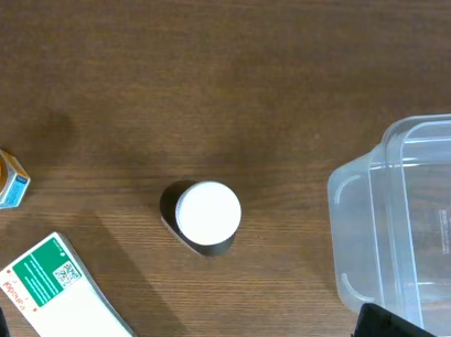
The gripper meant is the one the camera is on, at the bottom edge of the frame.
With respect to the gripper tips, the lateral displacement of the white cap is 1.1 cm right.
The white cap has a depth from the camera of 16.4 cm.
